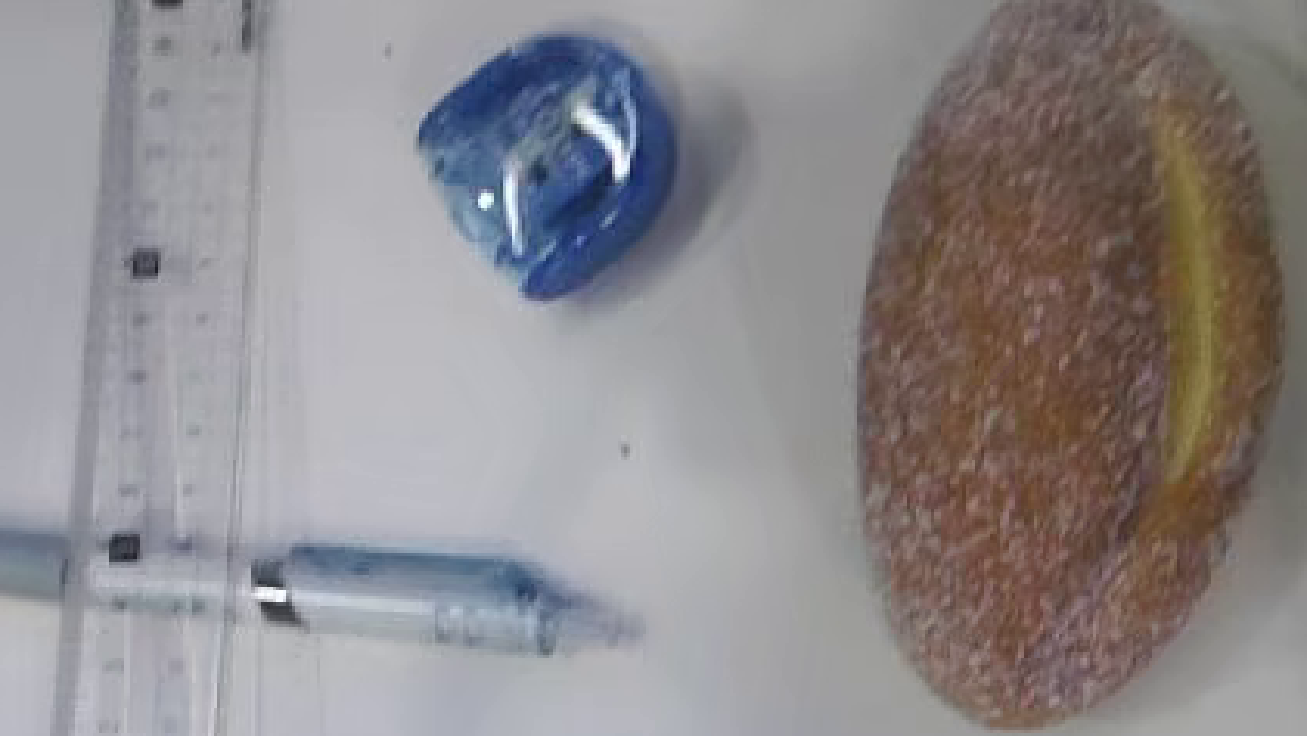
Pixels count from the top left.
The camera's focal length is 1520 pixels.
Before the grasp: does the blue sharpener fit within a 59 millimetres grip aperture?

yes

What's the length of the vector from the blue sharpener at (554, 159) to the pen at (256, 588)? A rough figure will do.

91 millimetres

